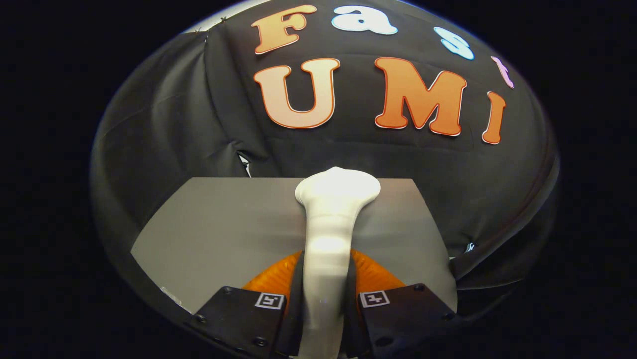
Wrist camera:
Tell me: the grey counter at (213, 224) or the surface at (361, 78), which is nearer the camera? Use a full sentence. From the camera's viewpoint, the closer of the grey counter at (213, 224) and the surface at (361, 78) is the grey counter at (213, 224).
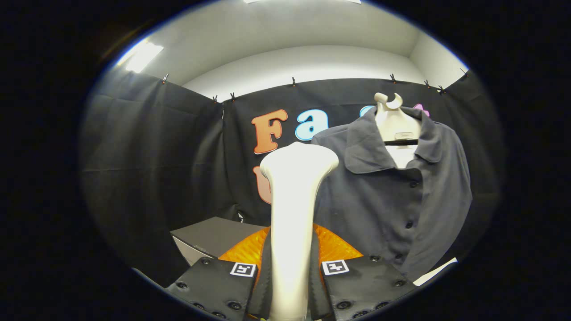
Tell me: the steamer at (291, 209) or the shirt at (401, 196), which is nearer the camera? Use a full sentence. From the camera's viewpoint, the closer of the steamer at (291, 209) and the shirt at (401, 196) is the steamer.
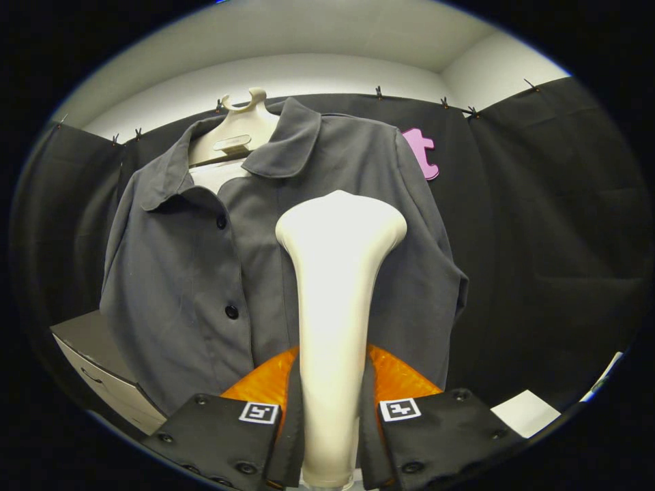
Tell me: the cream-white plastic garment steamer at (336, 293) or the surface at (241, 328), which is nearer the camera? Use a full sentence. From the camera's viewpoint, the closer of the cream-white plastic garment steamer at (336, 293) and the surface at (241, 328) is the cream-white plastic garment steamer at (336, 293).
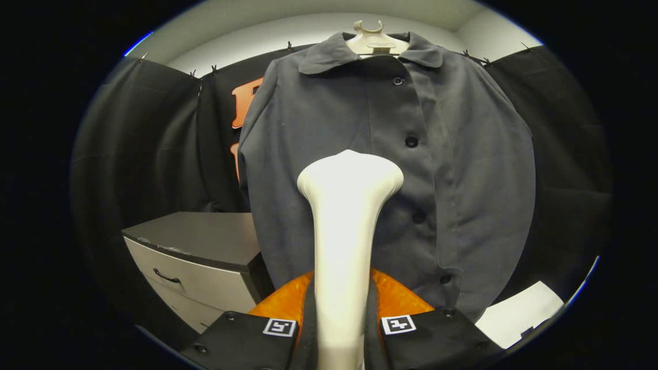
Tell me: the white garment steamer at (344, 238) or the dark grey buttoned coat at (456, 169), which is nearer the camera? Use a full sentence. From the camera's viewpoint, the closer of the white garment steamer at (344, 238) and the dark grey buttoned coat at (456, 169) is the white garment steamer.
